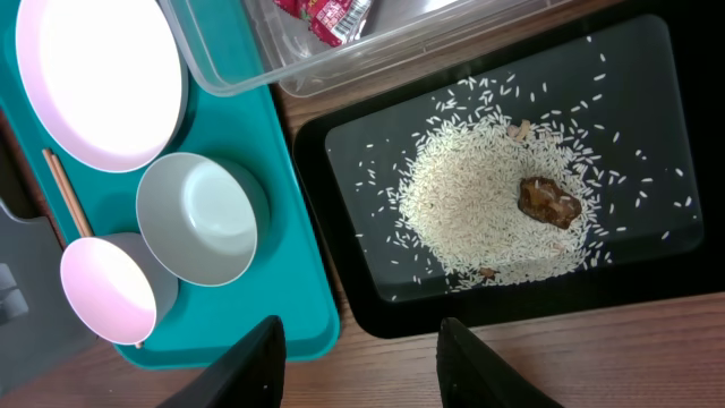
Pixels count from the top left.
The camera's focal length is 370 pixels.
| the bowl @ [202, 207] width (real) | 12.2 centimetres |
